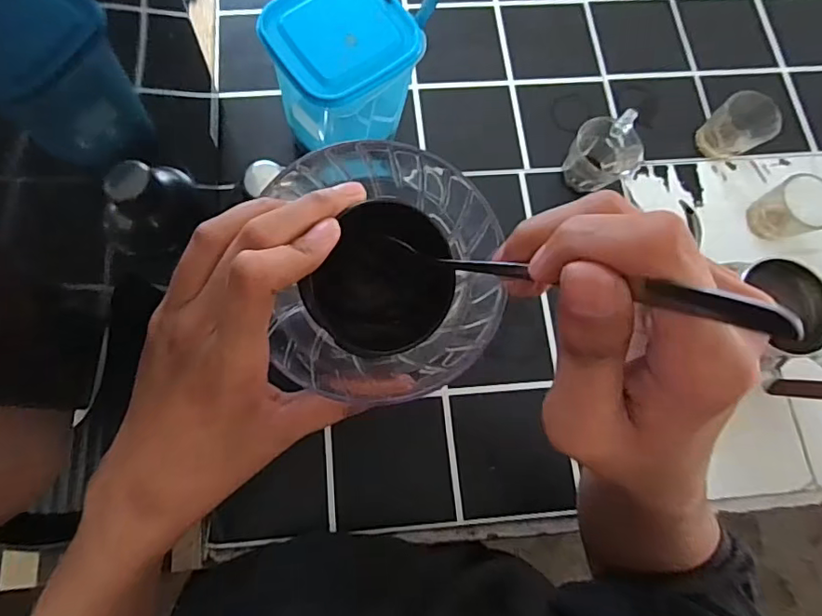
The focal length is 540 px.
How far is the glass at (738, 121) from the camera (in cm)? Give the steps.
Endpoints: (696, 145), (777, 105)
Actual span ≈ 8.8 cm
Apparent span = √((777 - 696)² + (145 - 105)²) = 90 px
Depth = focal length · actual span / apparent span = 540 · 8.8 / 90 = 52.8 cm
